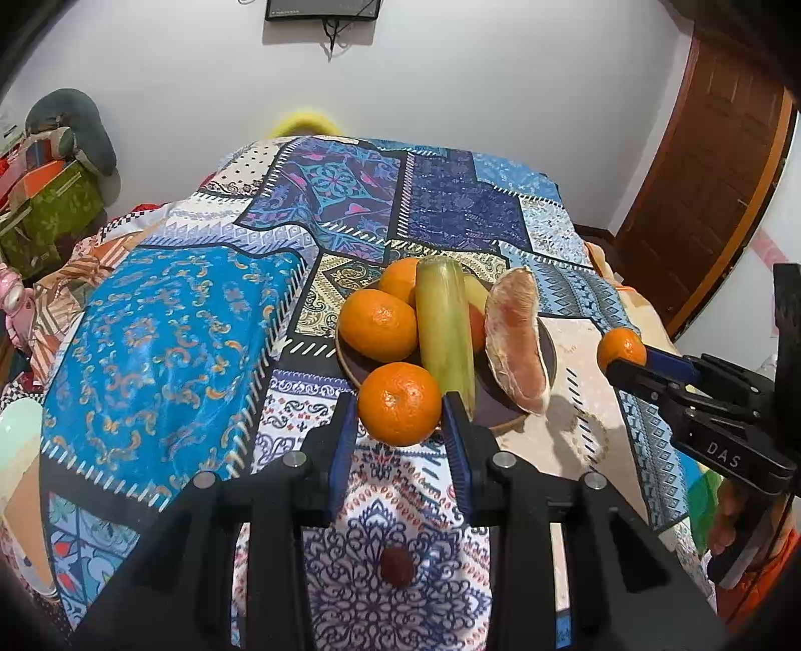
If the gripper picked up the patchwork blue cloth at (x=165, y=326), would it bring it closer to the camera or farther from the camera to place it at the orange at (x=399, y=403)?

closer

Find the peeled pomelo segment in the image. Is the patchwork blue cloth at (x=165, y=326) to the right or left of it?

left

Compared with the small dark-red fruit at (x=396, y=566), is the peeled pomelo segment down or up in the picture?

up

Given the small dark-red fruit at (x=396, y=566), is the patchwork blue cloth at (x=165, y=326) left or right of it in the image?

left

